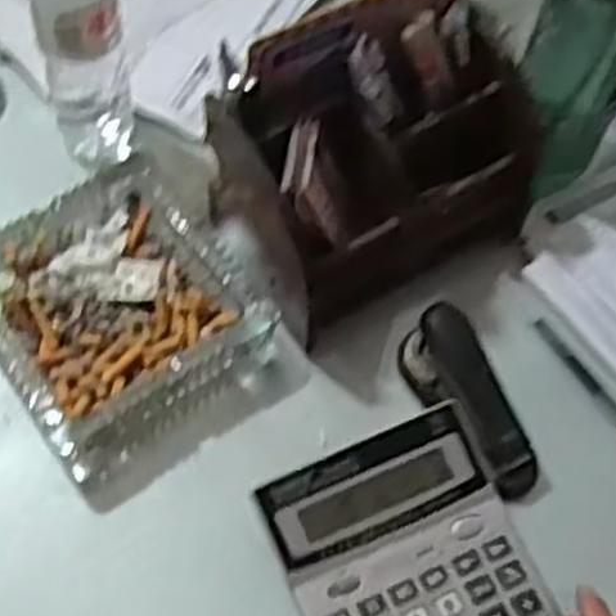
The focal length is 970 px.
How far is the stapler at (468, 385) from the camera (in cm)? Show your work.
Edge pixels: (424, 310), (519, 501)
True size ~ 14.5 cm
Apparent size = sqrt((519 - 424)**2 + (501 - 310)**2) = 213 px
Distance = focal length * true size / apparent size = 970 * 14.5 / 213 = 66.0 cm
